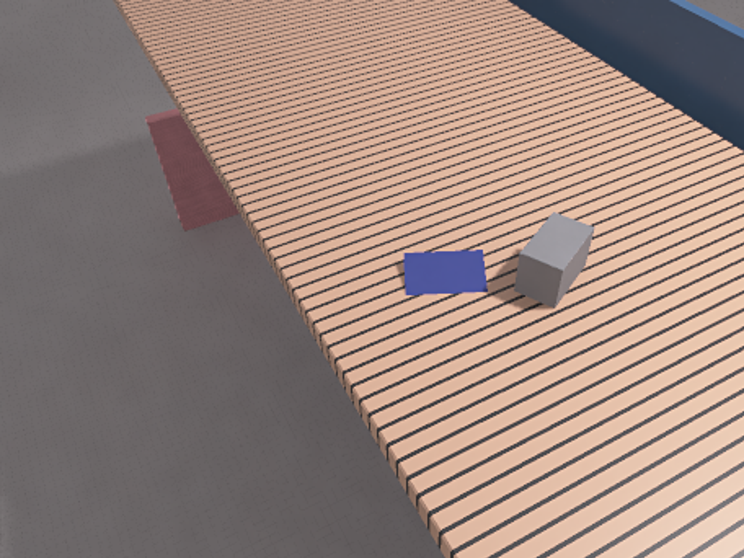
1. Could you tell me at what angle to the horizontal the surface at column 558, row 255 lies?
around 1°
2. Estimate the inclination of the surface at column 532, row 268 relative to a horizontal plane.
around 89°
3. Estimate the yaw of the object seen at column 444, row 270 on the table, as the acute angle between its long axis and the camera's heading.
around 88°
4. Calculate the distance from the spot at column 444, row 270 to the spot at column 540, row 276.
around 11 cm
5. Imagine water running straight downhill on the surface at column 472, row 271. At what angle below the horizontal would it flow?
around 15°
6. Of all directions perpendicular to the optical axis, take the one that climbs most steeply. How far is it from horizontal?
around 46°
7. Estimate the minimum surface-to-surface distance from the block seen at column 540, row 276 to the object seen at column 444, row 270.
around 3 cm
